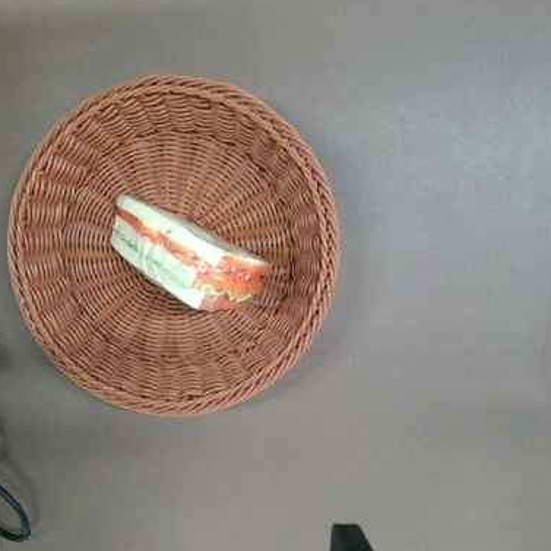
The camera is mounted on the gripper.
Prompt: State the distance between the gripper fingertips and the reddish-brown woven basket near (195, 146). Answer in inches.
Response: 16.7 inches

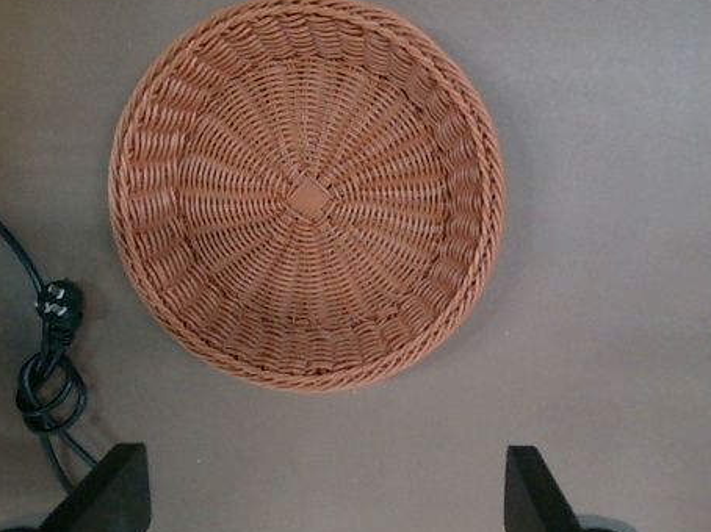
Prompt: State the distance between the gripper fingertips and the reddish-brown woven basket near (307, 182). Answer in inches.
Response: 13.4 inches

